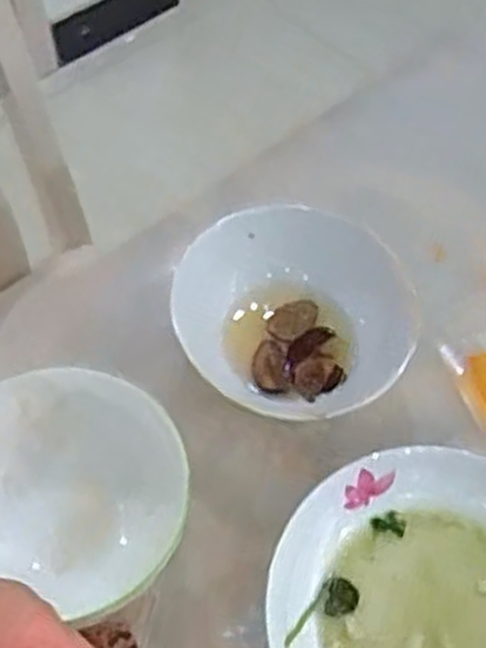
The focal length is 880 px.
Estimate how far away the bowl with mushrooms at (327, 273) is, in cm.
51.0
